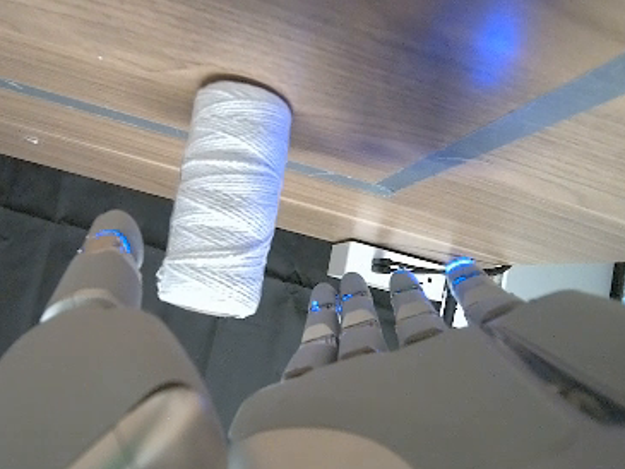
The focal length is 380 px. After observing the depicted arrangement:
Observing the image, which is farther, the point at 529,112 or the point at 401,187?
the point at 401,187

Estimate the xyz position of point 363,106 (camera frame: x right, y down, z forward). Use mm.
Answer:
(22, -53, 183)

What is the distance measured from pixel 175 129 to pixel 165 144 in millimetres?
42

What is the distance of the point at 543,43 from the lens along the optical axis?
0.130 meters

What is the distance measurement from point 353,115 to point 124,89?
5.08 inches

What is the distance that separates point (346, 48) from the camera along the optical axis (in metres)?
0.146

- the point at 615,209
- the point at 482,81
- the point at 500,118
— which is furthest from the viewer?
the point at 615,209

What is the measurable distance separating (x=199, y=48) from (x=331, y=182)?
0.155 meters

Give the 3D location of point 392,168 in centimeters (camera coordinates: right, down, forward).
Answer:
(4.7, -3.7, 24.7)

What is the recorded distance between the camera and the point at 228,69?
0.171 meters

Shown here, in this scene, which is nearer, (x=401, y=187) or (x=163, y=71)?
(x=163, y=71)

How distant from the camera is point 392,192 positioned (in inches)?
11.57

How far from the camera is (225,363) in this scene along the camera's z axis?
1.957 feet

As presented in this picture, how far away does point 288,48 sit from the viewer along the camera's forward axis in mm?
150

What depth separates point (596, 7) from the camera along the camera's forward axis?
0.380 feet

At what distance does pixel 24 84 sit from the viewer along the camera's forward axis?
0.223m

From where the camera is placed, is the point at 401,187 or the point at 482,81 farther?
the point at 401,187

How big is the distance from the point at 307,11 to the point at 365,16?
0.019 meters

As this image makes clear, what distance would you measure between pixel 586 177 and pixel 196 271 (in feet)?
0.639

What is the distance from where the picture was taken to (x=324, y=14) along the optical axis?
130 millimetres

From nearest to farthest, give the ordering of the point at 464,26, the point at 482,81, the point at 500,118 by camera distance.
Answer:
1. the point at 464,26
2. the point at 482,81
3. the point at 500,118

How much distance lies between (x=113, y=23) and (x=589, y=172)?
0.225 meters

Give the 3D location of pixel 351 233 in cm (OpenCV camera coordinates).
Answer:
(4.4, 0.0, 47.5)
